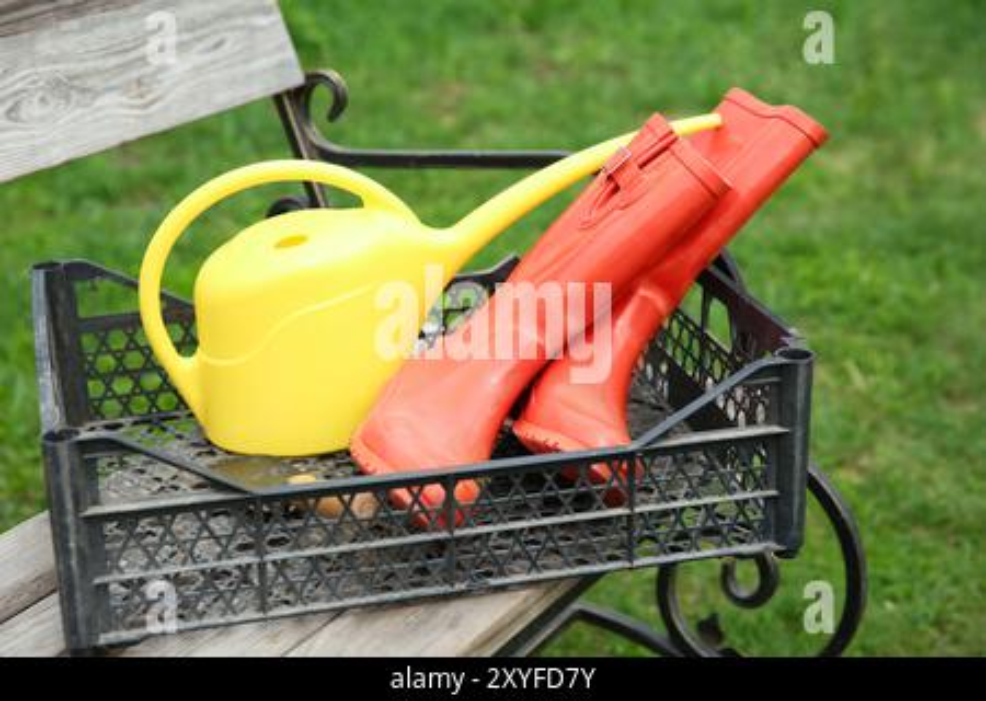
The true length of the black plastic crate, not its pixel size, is 56 cm.
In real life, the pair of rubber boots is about 43 cm long.
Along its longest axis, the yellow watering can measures 46 cm.
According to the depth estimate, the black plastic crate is 187 cm from the camera.
